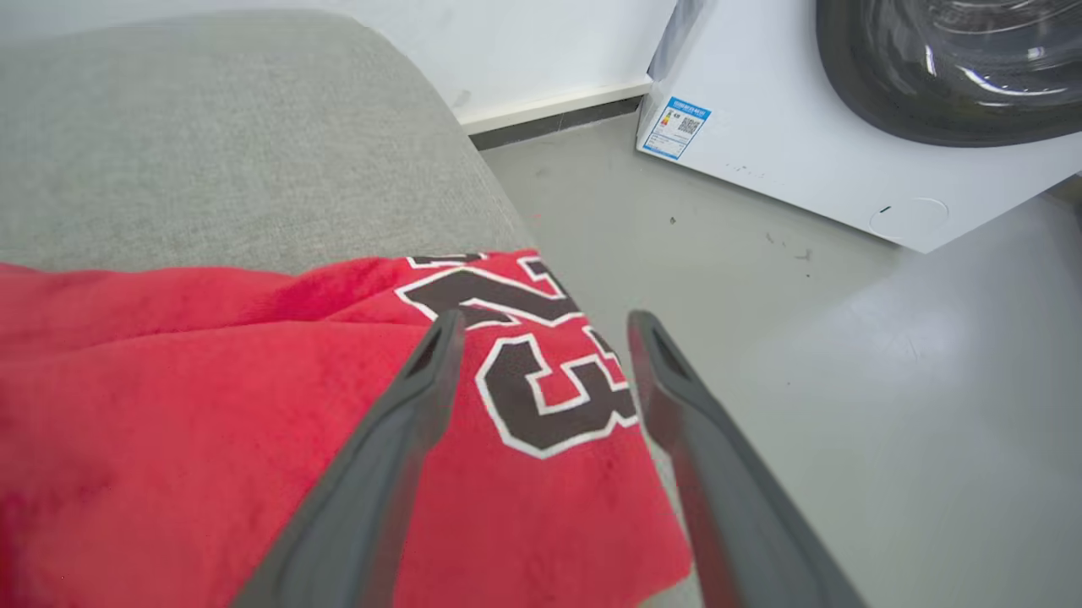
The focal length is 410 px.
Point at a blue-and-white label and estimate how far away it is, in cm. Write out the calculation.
Location: (674, 129)
Opposite edges: (654, 155), (692, 104)
Size in the image = sqrt((692 - 654)^2 + (155 - 104)^2) = 64 px
Real size: about 11.8 cm
Distance from the camera = focal length * real size / size in the image = 410 * 11.8 / 64 = 75.6 cm
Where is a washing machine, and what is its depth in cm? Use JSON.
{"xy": [778, 143], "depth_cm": 74.1}
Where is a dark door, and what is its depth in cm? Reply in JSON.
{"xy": [955, 58], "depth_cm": 46.3}
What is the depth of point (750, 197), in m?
0.898
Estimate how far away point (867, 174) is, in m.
0.749
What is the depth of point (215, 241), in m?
0.165
